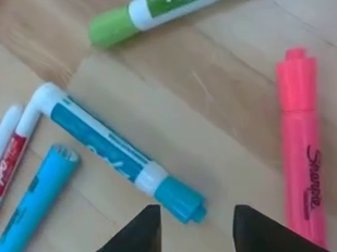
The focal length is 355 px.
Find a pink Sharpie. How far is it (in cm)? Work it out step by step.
Location: (300, 145)
Edge pixels: (281, 149), (319, 147)
Size in the image = sqrt((319 - 281)**2 + (149 - 147)**2) = 38 px
Physical size ~ 1.7 cm
Distance = focal length * physical size / size in the image = 355 * 1.7 / 38 = 15.9 cm
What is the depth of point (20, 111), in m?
0.229
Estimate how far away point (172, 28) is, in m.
0.193
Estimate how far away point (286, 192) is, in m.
0.181
